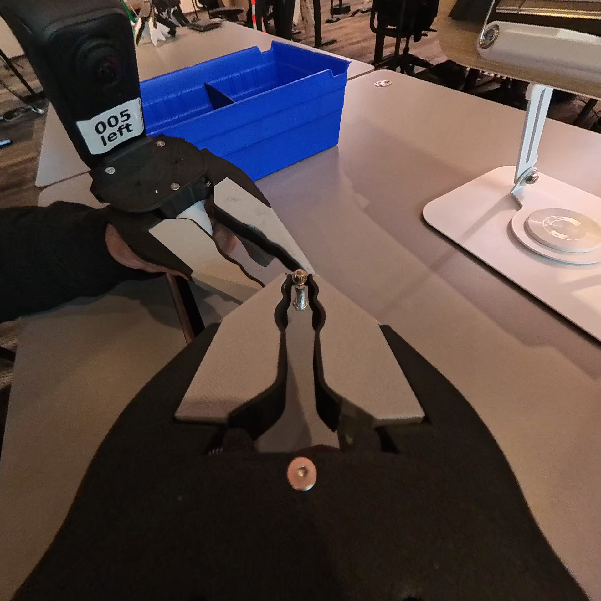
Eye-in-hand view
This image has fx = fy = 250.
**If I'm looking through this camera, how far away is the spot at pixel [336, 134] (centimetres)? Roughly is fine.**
Roughly 40cm

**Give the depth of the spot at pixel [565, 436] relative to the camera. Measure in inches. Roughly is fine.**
Roughly 7in

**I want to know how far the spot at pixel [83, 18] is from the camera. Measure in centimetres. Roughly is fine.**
Roughly 10cm

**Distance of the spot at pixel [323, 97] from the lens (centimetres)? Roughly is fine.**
Roughly 34cm

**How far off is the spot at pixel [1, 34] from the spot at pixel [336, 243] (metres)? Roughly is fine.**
Roughly 6.80m

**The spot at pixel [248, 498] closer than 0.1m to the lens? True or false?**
True

